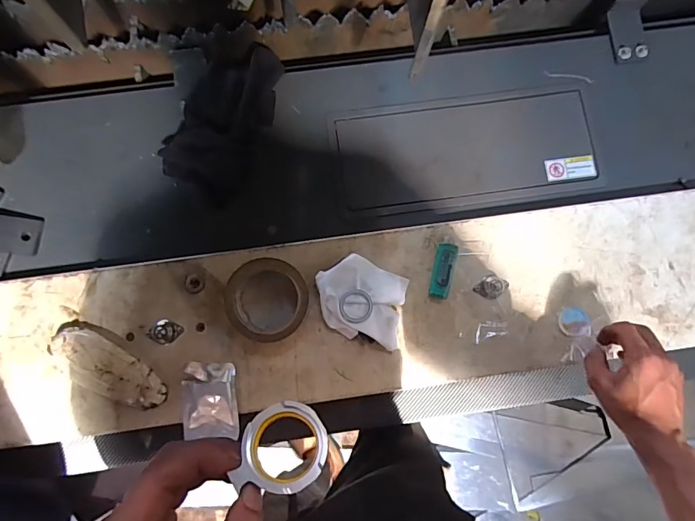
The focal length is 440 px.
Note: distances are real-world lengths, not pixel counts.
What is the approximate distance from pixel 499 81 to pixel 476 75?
3.5cm

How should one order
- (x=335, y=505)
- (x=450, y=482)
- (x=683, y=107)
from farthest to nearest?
(x=450, y=482) > (x=683, y=107) > (x=335, y=505)

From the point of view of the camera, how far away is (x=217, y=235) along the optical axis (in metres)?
0.59

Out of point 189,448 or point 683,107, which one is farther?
point 683,107

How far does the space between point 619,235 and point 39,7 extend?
73.6 centimetres

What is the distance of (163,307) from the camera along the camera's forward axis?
1.855 feet

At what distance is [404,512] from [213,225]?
418mm

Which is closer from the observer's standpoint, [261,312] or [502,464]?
[261,312]

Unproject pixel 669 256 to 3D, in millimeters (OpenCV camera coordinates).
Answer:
(435, -5, 614)

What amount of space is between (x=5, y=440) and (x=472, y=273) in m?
0.63

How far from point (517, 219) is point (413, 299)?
18.5 centimetres

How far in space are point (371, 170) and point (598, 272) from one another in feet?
1.10

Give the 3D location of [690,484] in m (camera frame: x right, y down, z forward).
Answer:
(0.307, 0.201, 0.408)

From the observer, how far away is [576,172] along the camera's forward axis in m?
0.65

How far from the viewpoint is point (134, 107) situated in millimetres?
608

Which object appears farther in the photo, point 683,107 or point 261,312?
point 683,107

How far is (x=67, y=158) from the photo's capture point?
60.5 centimetres

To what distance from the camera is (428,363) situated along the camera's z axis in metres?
0.57

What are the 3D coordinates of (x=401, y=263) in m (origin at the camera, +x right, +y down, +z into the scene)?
(0.072, 0.004, 0.590)

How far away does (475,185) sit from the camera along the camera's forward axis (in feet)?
2.13

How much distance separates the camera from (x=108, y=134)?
60.8 cm

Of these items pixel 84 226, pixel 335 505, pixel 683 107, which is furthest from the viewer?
pixel 683 107

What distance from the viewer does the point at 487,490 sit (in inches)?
54.15
